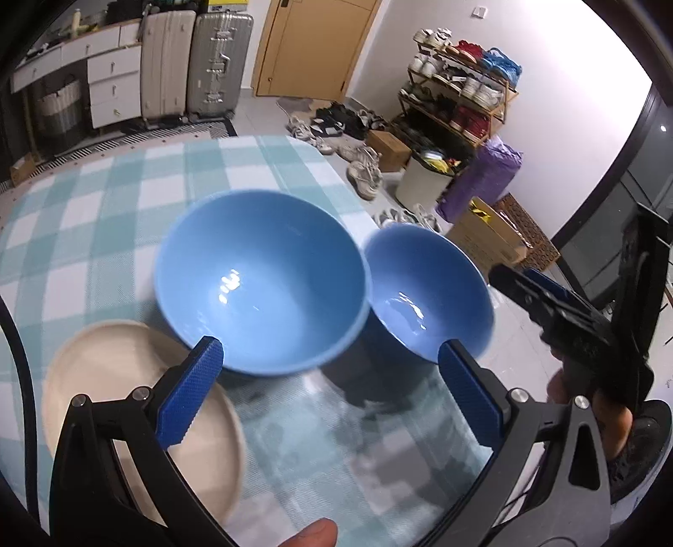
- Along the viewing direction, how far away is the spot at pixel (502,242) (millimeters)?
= 1088
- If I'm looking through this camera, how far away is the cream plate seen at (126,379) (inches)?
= 7.2
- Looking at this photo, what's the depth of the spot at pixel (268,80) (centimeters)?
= 207.3
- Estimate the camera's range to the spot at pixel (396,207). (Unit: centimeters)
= 154.9
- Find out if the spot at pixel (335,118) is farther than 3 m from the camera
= No.
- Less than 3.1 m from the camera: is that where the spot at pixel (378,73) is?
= Yes.
